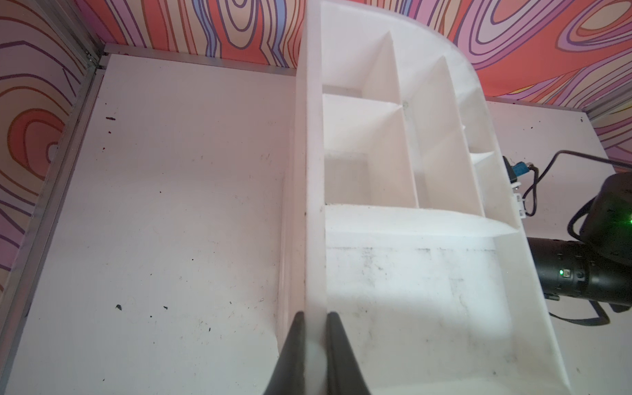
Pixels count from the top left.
Comparing point [45, 275] and point [149, 135], the more distant object is point [149, 135].
The segment joining point [206, 387] and point [266, 283] has a length of 12.9 centimetres.
The camera sees point [265, 366] at a depth of 30.0 centimetres.
The estimated depth of point [217, 273] from the camera is 32.3 centimetres.
The 3D distance between point [217, 273] and point [149, 135] comes to 23.7 centimetres.
